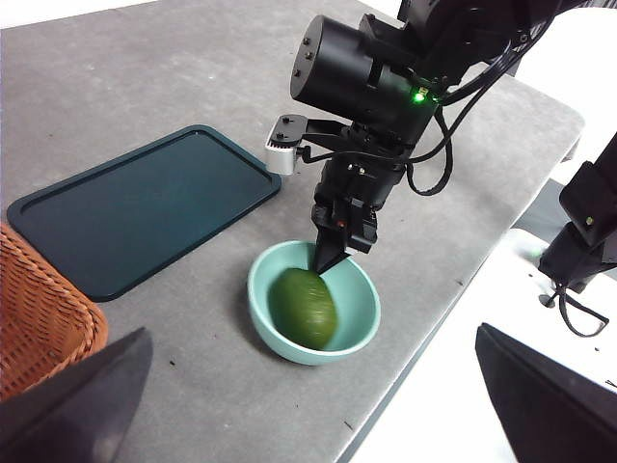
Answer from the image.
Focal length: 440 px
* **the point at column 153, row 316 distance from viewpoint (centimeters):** 40
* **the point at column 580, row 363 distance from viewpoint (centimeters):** 46
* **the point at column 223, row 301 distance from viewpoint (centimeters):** 43
